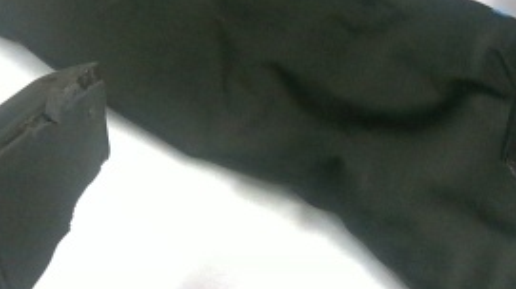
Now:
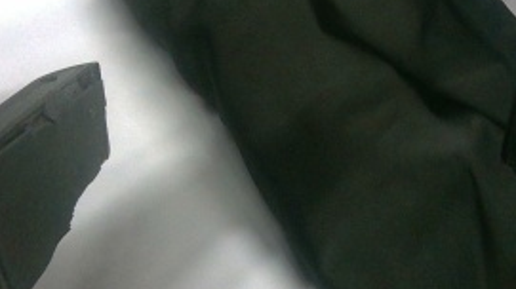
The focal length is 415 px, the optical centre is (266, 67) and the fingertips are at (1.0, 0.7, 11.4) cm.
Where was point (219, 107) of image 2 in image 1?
[17, 38]
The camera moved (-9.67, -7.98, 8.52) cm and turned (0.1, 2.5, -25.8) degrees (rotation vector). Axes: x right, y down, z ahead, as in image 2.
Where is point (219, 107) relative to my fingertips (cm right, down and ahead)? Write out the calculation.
Same point in image 1: (17, 38)
Lens distortion: small
Corrected for the turn = (17, 38) rotated by (-0.1, -2.5, 25.8) degrees = (31, -74)
Shift in x = 31 - 219 = -188 px
Pixels from centre = 31 - 266 = -235 px
Depth = (focal length * move right - pixels from centre * move ahead) / shift = (415 * (-9.67) - (-235) * 8.52) / (-188) = (-4013.05 - (-2002.2)) / (-188) = -2010.85 / (-188) = 10.7 cm
Right of the camera = (x - centre x) * depth / focal length = (219 - 266) * 10.7 / 415 = -1.2 cm
Down from the camera = (y - centre y) * depth / focal length = (107 - 67) * 10.7 / 415 = 1.0 cm
From the fingertips = (right, down, depth) - fingertips = (-1.2, 1.0, 10.7) - (1.0, 0.7, 11.4) = (-2.2, 0.3, -0.7) cm
If I closed now, would that point be between the fingertips? maybe
